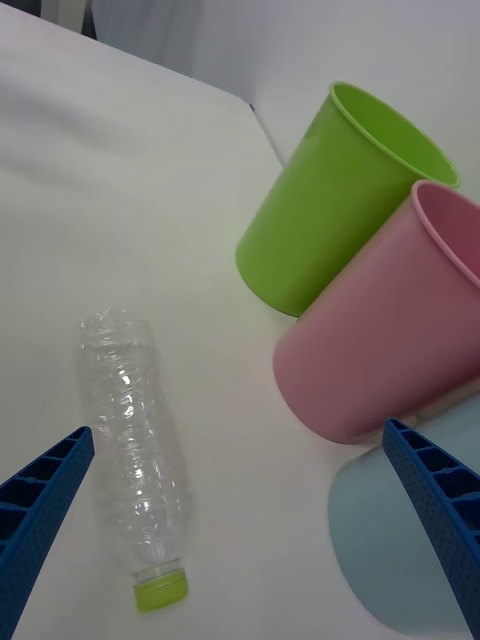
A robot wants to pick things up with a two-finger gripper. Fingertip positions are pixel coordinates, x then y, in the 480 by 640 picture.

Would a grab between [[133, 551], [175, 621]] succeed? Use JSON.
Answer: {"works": true}

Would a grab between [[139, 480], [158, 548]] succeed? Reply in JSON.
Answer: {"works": false, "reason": "misses"}

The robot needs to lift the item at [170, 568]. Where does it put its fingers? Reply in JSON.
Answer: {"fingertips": [[143, 550], [158, 629]]}

